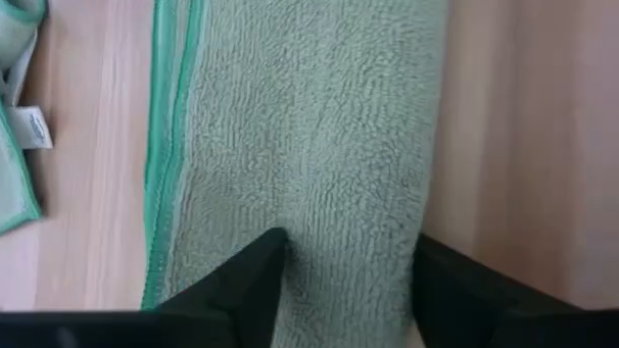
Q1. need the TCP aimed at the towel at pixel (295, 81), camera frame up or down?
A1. up

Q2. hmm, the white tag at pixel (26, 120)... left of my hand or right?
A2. left

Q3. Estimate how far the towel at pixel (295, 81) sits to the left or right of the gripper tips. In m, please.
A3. left 0.015 m

